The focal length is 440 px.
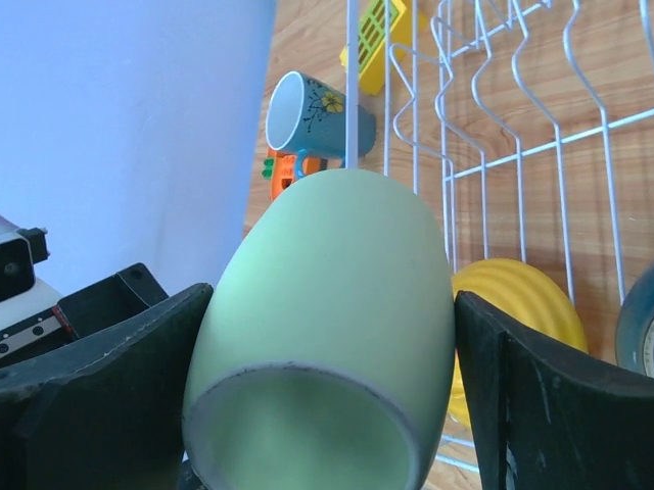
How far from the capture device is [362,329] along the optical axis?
100 mm

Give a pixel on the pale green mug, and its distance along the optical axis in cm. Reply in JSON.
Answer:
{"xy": [331, 306], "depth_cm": 10.3}

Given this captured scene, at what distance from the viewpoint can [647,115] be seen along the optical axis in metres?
0.261

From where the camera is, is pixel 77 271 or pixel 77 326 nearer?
pixel 77 326

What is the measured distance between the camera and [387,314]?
4.15 inches

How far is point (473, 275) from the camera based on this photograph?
296mm

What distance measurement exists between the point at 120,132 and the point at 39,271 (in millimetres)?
239

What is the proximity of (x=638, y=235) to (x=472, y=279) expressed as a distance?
10.3 centimetres

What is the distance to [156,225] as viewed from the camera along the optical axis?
2.428ft

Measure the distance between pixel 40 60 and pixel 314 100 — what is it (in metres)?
0.464

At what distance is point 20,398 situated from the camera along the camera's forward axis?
0.211ft

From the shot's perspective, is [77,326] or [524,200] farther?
[524,200]

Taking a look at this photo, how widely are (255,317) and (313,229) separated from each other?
0.106 ft

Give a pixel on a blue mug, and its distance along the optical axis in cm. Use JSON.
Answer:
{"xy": [316, 114], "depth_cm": 43.4}

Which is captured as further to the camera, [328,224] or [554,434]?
[328,224]

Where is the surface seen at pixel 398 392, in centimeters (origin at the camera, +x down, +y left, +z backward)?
(3.2, -1.6, -9.5)

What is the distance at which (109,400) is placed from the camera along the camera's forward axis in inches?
3.39

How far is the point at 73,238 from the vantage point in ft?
2.236

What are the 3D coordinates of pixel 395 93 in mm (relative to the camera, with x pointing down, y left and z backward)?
(-165, -76, -473)
